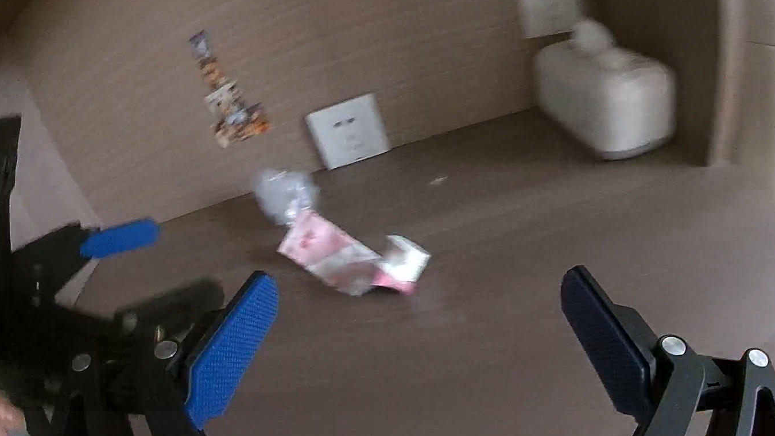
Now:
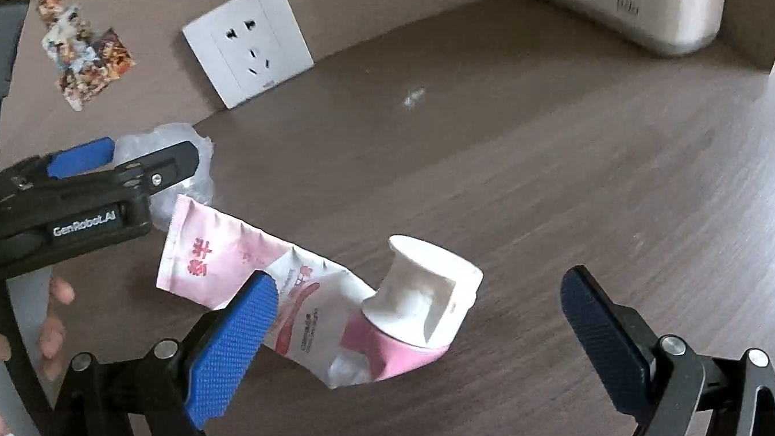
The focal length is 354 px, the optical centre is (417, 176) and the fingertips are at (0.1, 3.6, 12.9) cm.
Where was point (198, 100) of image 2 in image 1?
[310, 159]
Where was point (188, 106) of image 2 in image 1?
[303, 162]
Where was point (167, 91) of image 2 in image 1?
[290, 150]
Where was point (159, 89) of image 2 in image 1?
[285, 147]
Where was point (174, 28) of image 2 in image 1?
[301, 112]
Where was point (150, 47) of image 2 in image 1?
[283, 120]
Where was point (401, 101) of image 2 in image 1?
[433, 180]
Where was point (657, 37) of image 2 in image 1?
[596, 147]
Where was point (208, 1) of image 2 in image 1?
[324, 99]
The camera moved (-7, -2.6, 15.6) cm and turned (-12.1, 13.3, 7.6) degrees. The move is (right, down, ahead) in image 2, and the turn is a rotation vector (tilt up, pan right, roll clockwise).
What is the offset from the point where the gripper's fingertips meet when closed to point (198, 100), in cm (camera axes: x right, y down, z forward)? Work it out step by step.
In image 1: (310, 159)
Lens distortion: too large to triangulate
Depth by eye: about 25.7 cm
Right of the camera: about -18.9 cm
Down from the camera: about -6.6 cm
From the fingertips = (right, down, depth) - fingertips = (-18.9, -6.6, 25.7) - (0.1, 3.6, 12.9) = (-19.0, -10.2, 12.8) cm
Between the fingers? no
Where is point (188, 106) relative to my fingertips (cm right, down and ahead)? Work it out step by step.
In image 1: (303, 162)
Lens distortion: too large to triangulate
Depth by eye: about 25.7 cm
Right of the camera: about -20.0 cm
Down from the camera: about -6.1 cm
From the fingertips = (right, down, depth) - fingertips = (-20.0, -6.1, 25.7) - (0.1, 3.6, 12.9) = (-20.1, -9.7, 12.8) cm
Between the fingers? no
